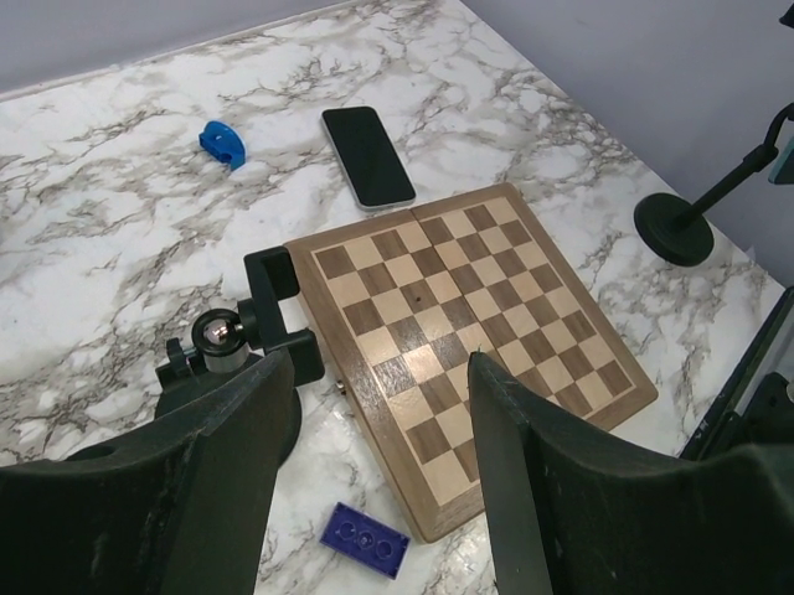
Along the approach axis only, how far from the fingertips to the phone at 376,174?
Answer: 15.1 inches
how much left or right till im lined up with the phone at 376,174
Answer: 0.8 inches left
